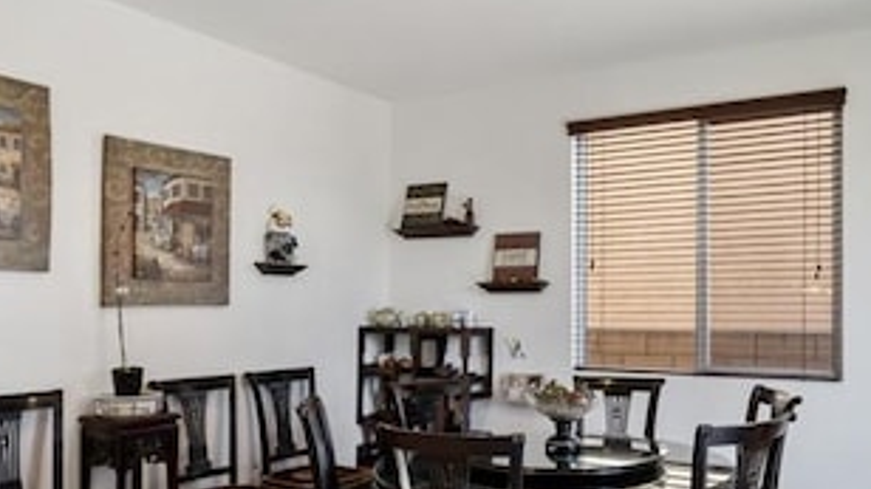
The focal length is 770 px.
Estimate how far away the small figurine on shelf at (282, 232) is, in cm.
434.2
